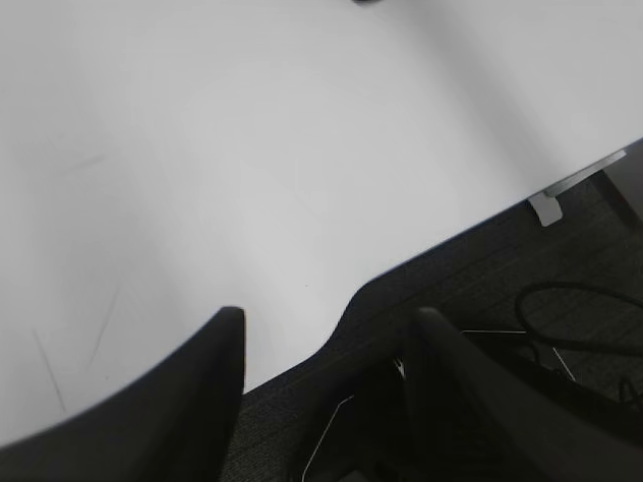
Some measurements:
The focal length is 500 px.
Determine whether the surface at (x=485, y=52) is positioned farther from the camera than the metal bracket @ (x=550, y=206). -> no
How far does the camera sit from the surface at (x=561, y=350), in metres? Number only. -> 1.072
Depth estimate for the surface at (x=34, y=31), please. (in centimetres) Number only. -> 37.1
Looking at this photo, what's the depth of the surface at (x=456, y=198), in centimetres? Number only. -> 35.6
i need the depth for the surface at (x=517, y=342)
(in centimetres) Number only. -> 106.8
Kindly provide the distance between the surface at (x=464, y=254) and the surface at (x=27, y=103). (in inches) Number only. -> 36.7
